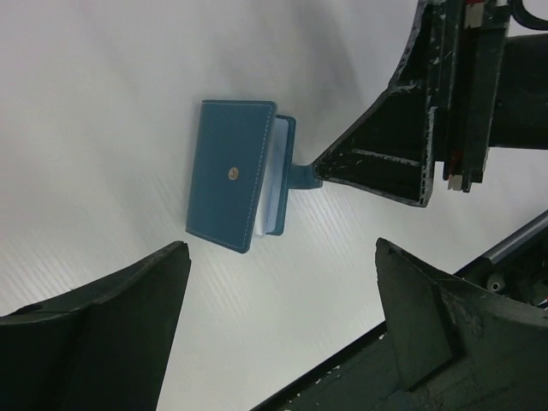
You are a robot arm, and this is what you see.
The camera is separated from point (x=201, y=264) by 11.3 inches.
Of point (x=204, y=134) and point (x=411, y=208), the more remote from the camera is point (x=411, y=208).
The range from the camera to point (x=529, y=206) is 14.8 inches.
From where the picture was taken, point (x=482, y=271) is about 14.3 inches away.
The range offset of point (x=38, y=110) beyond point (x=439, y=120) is 3.0 inches.
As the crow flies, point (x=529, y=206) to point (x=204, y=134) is 14.5 inches.
